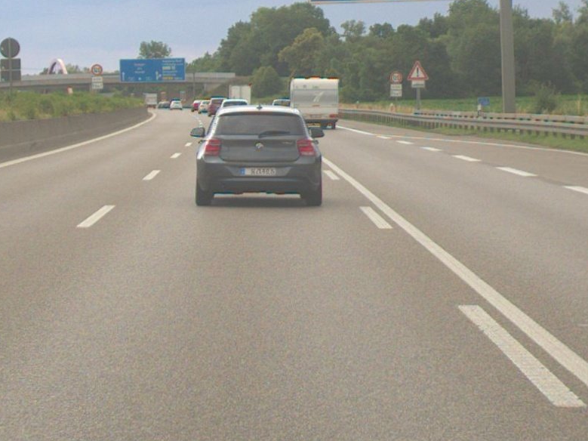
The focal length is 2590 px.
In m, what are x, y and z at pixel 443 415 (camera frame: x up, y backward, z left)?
(-0.93, -12.46, -0.72)

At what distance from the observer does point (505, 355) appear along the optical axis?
15.2 m

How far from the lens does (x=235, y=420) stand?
12292 millimetres

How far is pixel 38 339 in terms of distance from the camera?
16344 mm

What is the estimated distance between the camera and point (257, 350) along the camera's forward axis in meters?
15.5

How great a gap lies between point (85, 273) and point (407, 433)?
34.9 ft

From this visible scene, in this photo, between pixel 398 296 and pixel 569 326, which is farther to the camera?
pixel 398 296

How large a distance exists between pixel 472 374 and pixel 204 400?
184cm

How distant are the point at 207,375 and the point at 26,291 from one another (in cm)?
624

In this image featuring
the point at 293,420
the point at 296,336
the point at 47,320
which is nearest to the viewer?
the point at 293,420

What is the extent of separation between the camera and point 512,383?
13868 mm

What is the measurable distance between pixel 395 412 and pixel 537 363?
7.91 feet

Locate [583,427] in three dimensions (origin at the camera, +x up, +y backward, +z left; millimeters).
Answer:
(-952, -12016, -1336)

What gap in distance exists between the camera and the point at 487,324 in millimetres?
17334

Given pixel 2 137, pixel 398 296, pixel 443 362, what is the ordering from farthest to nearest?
1. pixel 2 137
2. pixel 398 296
3. pixel 443 362

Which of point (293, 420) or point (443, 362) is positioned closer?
point (293, 420)

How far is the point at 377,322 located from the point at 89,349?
8.58 ft

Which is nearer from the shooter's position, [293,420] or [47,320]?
[293,420]

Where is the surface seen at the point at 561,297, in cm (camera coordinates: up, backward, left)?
(-57, -1951, -201)

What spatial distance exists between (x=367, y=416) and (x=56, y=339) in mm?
4426

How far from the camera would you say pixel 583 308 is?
734 inches

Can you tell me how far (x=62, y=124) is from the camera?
7786 centimetres

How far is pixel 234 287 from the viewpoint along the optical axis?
66.6 ft
